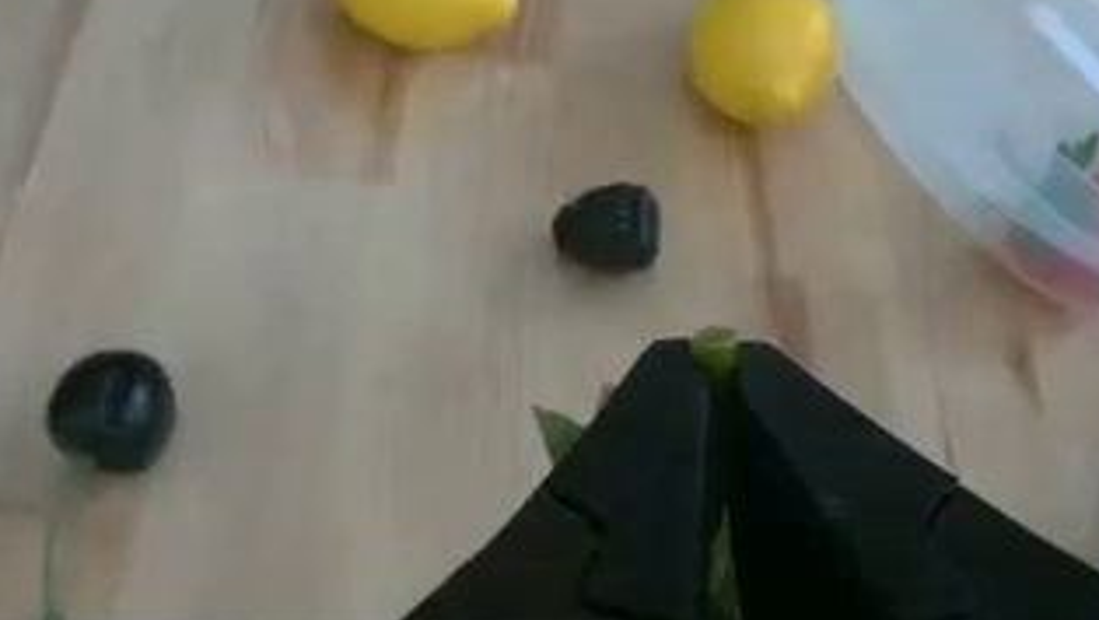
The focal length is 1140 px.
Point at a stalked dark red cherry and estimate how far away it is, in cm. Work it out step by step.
Pixel: (113, 408)
Opposite edges: (110, 352), (110, 471)
Apparent size = 471 - 352 = 119 px
Physical size ~ 2.4 cm
Depth = focal length * physical size / apparent size = 1140 * 2.4 / 119 = 23.0 cm
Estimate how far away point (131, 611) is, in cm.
22.3
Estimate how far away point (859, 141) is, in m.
0.341
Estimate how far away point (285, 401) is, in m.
0.255
